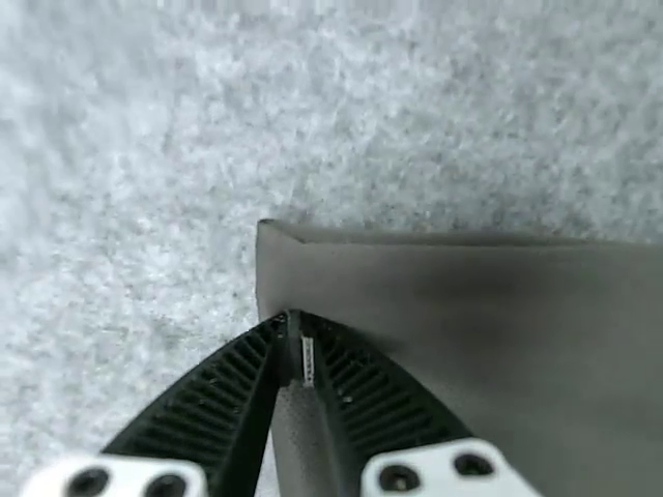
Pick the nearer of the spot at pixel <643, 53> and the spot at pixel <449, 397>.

The spot at pixel <643, 53> sits closer.

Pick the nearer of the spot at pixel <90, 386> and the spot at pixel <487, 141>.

The spot at pixel <487, 141> sits closer.

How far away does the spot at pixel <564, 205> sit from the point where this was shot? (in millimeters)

That's 111 millimeters.

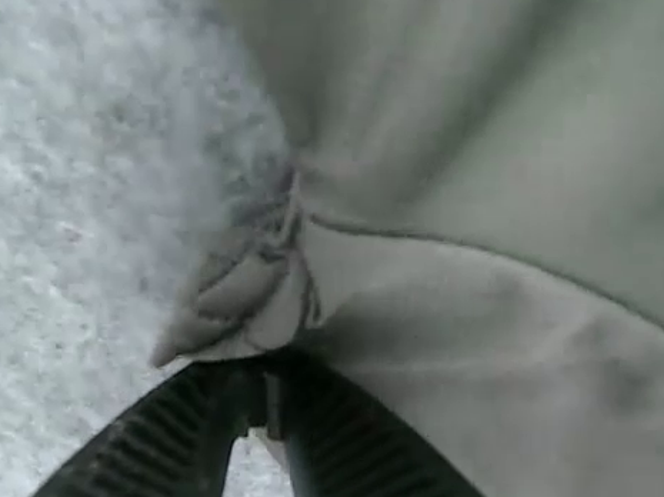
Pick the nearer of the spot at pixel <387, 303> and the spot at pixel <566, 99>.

The spot at pixel <566, 99> sits closer.

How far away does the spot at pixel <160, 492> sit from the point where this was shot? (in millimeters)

That's 89 millimeters.

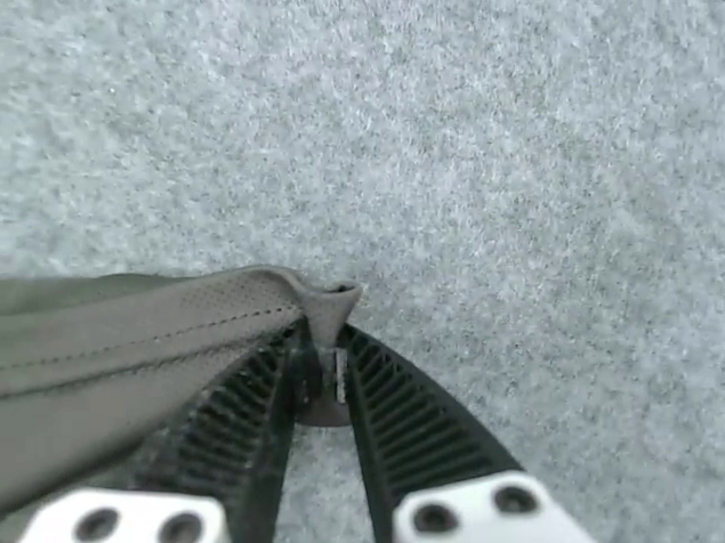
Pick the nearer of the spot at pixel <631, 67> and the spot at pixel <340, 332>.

The spot at pixel <340, 332> sits closer.

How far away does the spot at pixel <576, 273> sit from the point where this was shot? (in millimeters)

That's 167 millimeters.

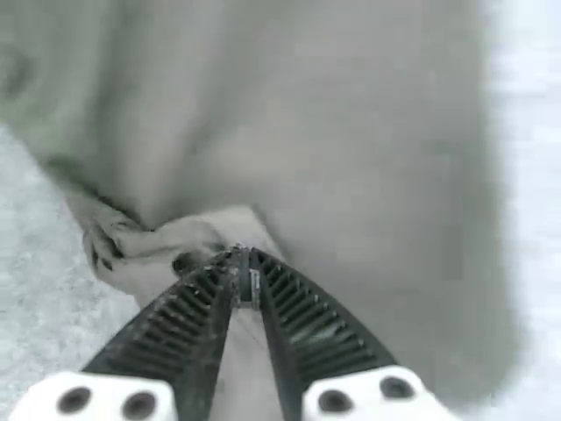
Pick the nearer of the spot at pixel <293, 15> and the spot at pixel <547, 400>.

The spot at pixel <293, 15> sits closer.

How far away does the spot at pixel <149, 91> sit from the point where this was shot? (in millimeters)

That's 138 millimeters.

